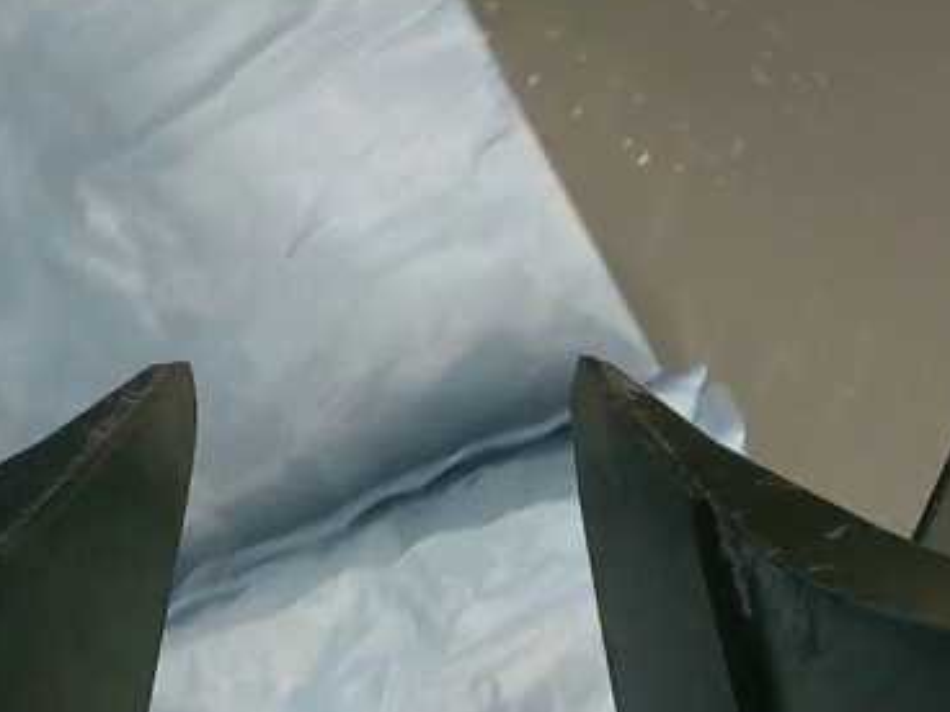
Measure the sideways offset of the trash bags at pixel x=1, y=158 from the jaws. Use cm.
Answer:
left 7.8
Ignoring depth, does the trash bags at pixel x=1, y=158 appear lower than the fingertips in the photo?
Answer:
no
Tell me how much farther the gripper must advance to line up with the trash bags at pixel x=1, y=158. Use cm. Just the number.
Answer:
6.6
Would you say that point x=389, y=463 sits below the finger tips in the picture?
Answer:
yes
